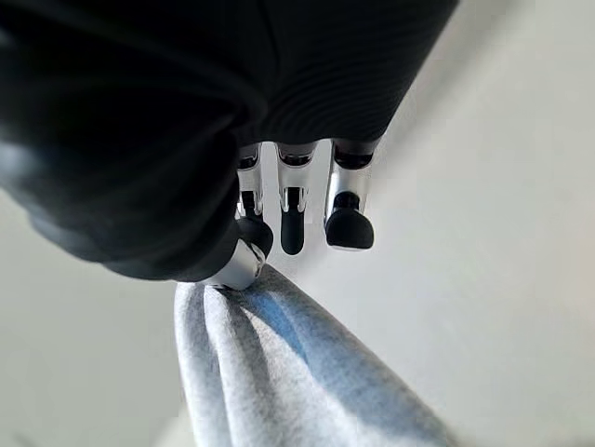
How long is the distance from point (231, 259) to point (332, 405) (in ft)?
0.193

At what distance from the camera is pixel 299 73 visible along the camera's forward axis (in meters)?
0.064

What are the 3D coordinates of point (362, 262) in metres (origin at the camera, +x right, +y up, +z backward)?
(0.129, -0.040, -0.480)

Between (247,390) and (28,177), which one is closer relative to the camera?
(28,177)

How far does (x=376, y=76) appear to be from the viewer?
0.066m

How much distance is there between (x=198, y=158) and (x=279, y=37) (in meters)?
0.027

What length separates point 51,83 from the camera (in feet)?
0.136

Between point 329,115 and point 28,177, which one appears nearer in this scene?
point 28,177

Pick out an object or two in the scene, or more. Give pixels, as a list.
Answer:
- cloth [278,372]

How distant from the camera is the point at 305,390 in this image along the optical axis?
102 mm

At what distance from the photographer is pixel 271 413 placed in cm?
10.0

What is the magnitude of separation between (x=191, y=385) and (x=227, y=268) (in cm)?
4.9

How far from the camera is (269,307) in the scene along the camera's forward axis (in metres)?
0.118

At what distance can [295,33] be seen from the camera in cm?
5.4

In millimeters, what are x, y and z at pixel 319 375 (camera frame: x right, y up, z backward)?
(13, -49, -104)

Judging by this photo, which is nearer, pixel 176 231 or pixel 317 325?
pixel 176 231

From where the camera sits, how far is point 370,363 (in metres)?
0.107

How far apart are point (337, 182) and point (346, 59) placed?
7.3cm
